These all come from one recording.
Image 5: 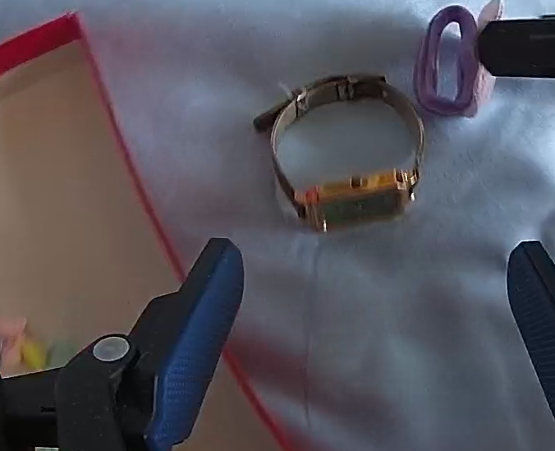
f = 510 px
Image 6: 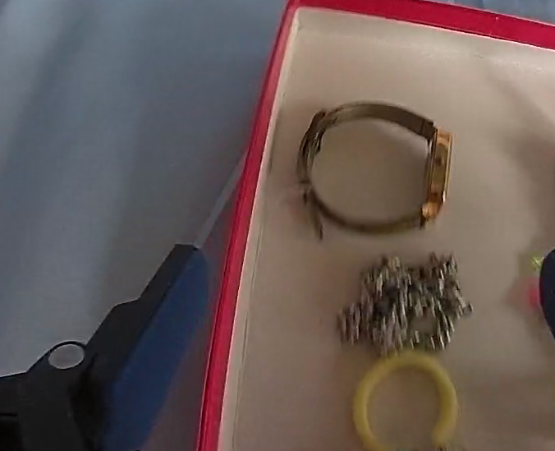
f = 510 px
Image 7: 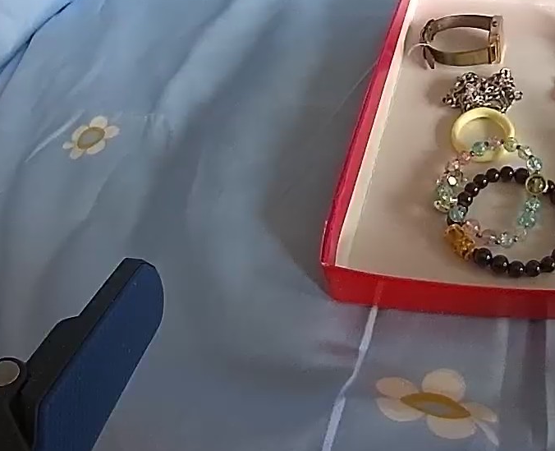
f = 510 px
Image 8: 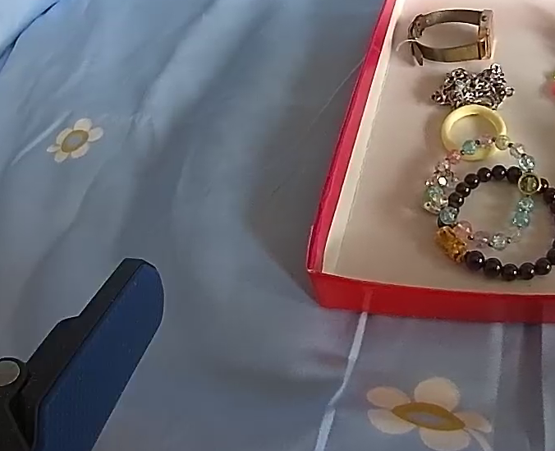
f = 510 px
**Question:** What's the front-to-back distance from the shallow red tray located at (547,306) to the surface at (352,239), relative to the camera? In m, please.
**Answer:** about 0.06 m

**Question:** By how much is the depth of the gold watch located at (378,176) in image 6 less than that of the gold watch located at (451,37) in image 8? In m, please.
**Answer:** 0.11 m

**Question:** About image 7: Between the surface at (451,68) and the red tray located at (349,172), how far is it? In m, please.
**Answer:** about 0.13 m

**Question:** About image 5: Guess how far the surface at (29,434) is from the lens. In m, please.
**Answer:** about 0.08 m

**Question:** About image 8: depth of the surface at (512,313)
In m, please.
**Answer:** about 0.18 m

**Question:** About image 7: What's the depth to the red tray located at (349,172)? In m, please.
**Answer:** about 0.23 m

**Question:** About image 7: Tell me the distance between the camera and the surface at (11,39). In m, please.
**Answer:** about 0.51 m

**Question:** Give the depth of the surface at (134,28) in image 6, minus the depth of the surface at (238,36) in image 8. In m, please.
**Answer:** -0.15 m

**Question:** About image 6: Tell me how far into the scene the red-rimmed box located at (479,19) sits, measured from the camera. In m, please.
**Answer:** about 0.21 m

